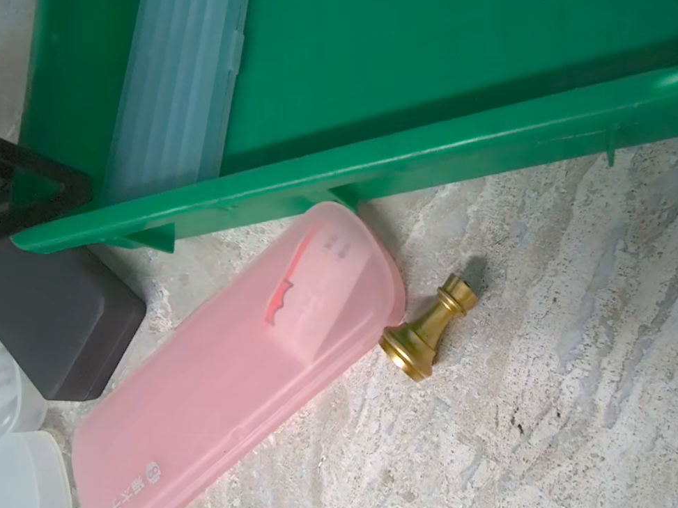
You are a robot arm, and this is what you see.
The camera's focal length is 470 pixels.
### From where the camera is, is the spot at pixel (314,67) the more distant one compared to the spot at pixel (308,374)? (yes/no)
yes

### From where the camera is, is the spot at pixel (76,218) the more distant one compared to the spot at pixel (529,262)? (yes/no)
yes

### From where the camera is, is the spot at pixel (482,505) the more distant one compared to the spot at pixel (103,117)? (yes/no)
no

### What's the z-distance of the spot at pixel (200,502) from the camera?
26.6 cm

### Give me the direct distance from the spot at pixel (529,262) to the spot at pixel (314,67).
16.6 cm

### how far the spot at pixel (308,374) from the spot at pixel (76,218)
14.8 cm

